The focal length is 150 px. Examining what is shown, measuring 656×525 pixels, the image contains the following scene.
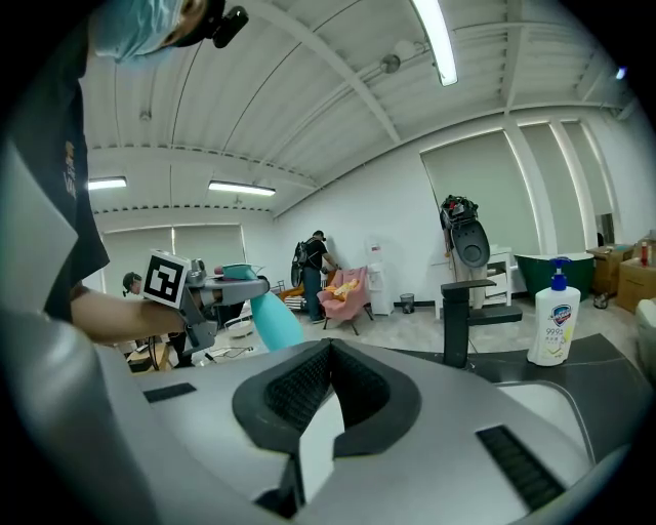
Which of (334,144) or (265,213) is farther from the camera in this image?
(265,213)

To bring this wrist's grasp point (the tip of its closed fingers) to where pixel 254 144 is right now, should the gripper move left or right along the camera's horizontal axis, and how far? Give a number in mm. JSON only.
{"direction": "left", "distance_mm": 1086}

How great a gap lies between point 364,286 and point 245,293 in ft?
7.262

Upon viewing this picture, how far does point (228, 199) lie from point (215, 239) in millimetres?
1025

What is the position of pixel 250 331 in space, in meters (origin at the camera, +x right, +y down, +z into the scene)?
(-1.557, 1.323, 2.668)

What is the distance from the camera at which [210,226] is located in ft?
10.489

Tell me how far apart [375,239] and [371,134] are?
1763 mm

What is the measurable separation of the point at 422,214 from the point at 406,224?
30.4 cm

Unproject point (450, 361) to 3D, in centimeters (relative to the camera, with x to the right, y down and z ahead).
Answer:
(24.5, 20.1, 23.8)

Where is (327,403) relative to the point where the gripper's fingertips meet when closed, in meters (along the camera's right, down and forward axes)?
(0.000, 0.249, 0.160)

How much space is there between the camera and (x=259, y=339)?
2303mm

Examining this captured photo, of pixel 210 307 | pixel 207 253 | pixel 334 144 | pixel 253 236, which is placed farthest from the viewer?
pixel 253 236

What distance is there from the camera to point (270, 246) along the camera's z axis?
169.81 inches

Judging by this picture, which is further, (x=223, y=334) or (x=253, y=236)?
(x=253, y=236)

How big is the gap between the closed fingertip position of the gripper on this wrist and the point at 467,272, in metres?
2.124

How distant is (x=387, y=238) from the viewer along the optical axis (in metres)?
2.597

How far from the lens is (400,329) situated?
6.048 ft

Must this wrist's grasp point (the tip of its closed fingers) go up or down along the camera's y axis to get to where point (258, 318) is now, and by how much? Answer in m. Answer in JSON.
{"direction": "down", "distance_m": 0.044}

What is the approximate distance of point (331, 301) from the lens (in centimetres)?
231.6

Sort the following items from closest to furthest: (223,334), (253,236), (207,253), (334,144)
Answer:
(334,144) < (223,334) < (207,253) < (253,236)

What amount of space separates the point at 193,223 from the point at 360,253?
12.705 feet

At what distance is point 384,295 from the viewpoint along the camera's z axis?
236.2 cm

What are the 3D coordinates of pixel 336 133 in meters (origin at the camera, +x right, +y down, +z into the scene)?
(0.091, -1.987, 1.954)

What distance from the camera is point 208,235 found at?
3165 mm

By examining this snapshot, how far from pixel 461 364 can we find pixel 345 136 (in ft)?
9.439

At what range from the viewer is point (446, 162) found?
1.865 metres

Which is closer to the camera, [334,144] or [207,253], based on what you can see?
[334,144]
